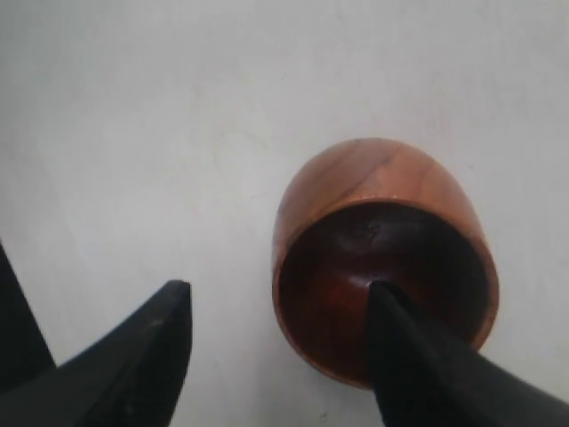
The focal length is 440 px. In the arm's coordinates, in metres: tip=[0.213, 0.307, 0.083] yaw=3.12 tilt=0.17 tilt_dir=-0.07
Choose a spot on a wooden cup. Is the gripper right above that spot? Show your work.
Wooden cup: pixel (372, 223)
Going straight down, the gripper lands at: (301, 238)
Error right in the picture ≈ 0.026 m
Error up in the picture ≈ 0.004 m
Picture right, in the arm's axes = (cos(yaw), sin(yaw)) = (cos(3.12), sin(3.12)) = (-1.000, 0.022)
Picture up, in the arm's axes = (-sin(yaw), cos(yaw)) = (-0.022, -1.000)
Move = error right × picture right + error up × picture up = 0.026 × (-1.000, 0.022) + 0.004 × (-0.022, -1.000) = (-0.026, -0.003) m
New position = tip + move = (0.213, 0.307) + (-0.026, -0.003) = (0.187, 0.304) m
Length of the move = √((-0.026)² + (-0.003)²) = 0.026 m
Lined up (within 0.02 m)? 0.026 ≥ 0.02, so no
